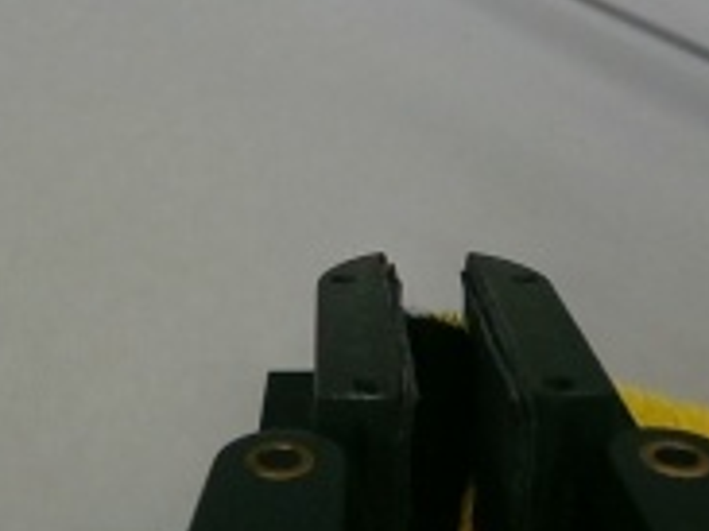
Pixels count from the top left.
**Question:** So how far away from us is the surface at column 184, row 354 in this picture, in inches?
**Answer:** 6.1 in

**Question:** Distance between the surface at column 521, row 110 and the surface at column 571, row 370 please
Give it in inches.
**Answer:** 4.4 in

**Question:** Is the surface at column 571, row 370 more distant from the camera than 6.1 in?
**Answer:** nope

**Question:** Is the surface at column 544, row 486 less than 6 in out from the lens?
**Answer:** yep

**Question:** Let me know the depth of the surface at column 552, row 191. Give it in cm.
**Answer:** 16.9 cm

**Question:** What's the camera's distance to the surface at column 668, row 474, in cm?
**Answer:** 6.7 cm

